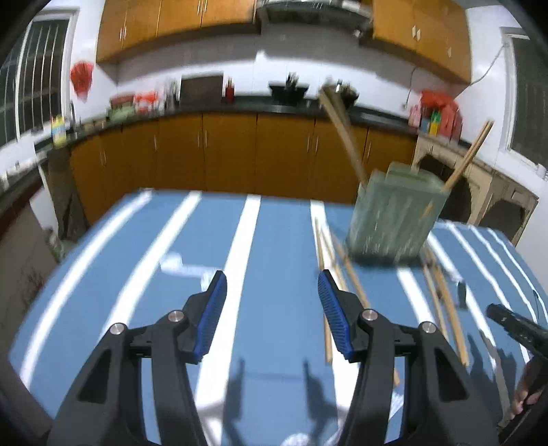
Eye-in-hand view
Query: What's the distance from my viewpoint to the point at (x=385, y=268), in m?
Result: 0.291 m
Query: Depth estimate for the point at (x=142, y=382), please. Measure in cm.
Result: 13.1 cm
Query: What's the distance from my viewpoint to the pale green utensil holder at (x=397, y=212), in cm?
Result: 24.1 cm
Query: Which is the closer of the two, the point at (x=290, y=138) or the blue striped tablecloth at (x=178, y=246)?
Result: The blue striped tablecloth at (x=178, y=246)
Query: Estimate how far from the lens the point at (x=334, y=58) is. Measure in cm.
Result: 136.5 cm
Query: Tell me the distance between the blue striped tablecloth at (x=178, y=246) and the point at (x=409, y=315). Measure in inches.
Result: 13.8 in
